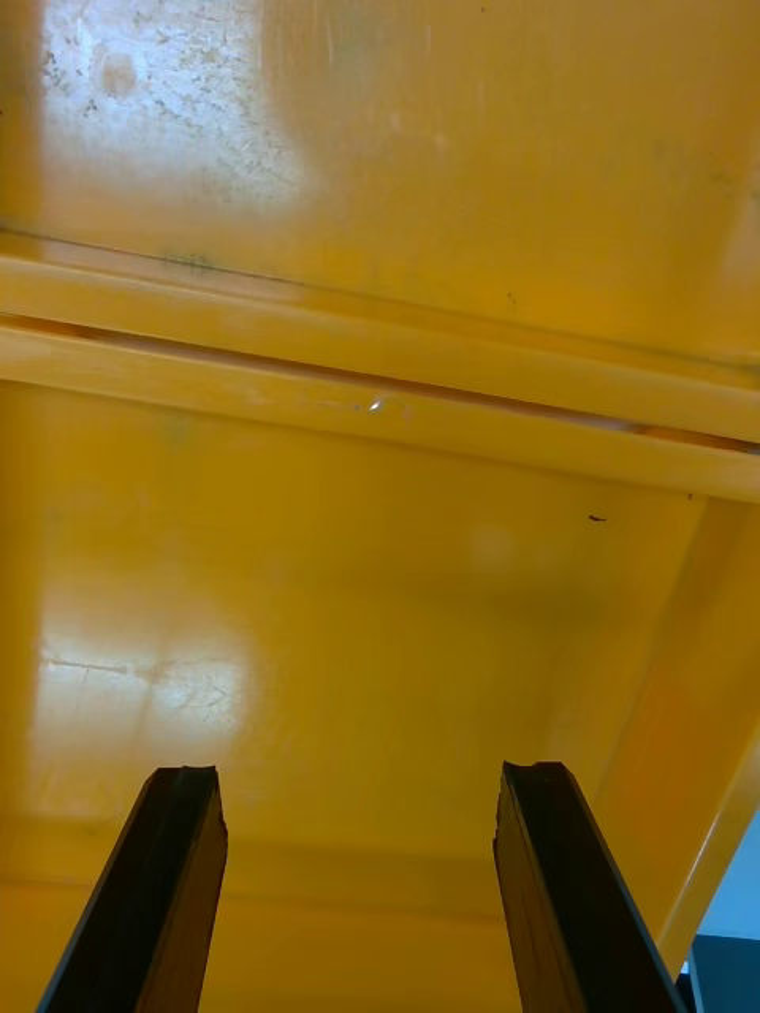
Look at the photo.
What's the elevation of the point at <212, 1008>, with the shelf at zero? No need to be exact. About 2 inches
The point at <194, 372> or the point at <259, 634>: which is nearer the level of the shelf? The point at <259, 634>
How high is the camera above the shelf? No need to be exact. About 9 inches
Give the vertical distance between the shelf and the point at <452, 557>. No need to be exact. About 0 inches
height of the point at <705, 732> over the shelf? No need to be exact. About 2 inches
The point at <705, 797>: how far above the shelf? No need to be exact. About 2 inches
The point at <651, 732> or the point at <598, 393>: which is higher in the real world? The point at <598, 393>
